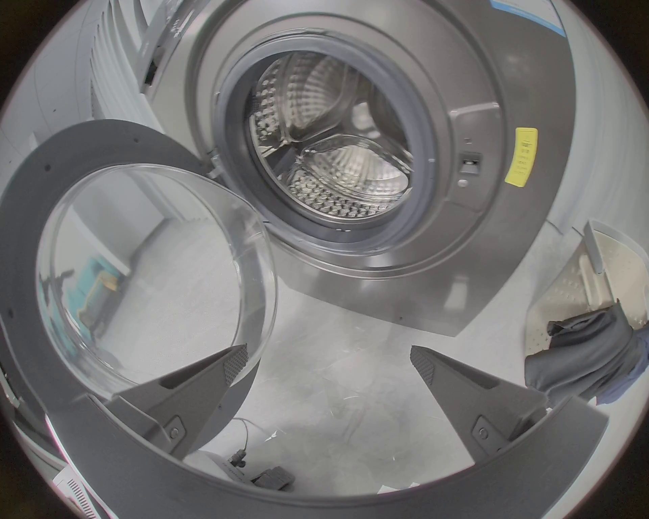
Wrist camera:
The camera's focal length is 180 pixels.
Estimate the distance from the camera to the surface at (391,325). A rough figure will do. 0.50 m
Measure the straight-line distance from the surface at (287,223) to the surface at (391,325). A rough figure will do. 0.42 m
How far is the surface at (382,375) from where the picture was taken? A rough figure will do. 0.41 m
